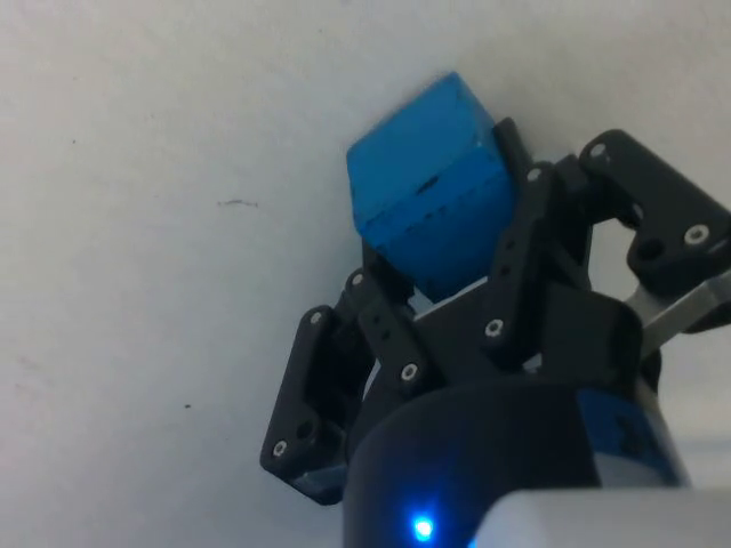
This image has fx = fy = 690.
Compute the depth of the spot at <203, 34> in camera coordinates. 24.0 centimetres
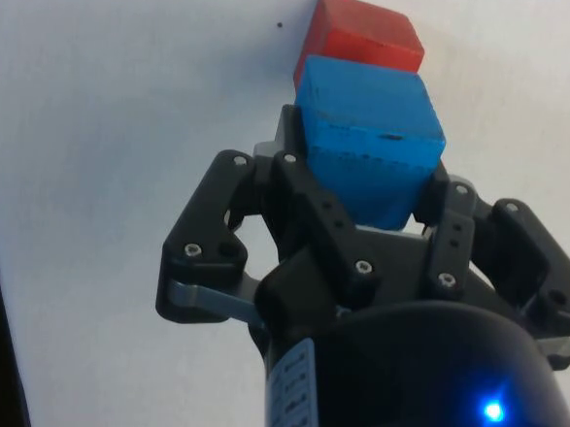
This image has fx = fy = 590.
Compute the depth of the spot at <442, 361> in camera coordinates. 10.8 centimetres
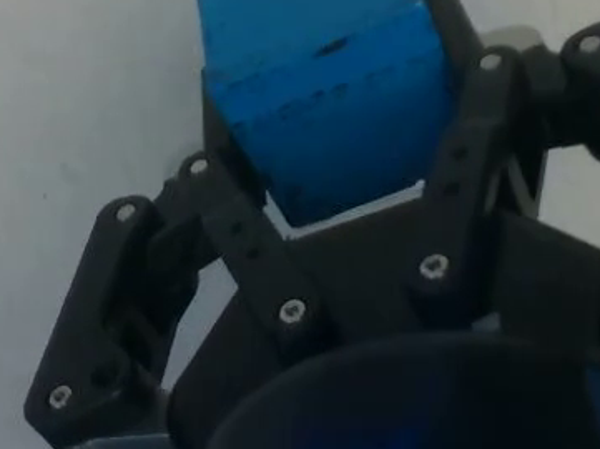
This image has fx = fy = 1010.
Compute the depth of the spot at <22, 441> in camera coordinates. 52.8 centimetres
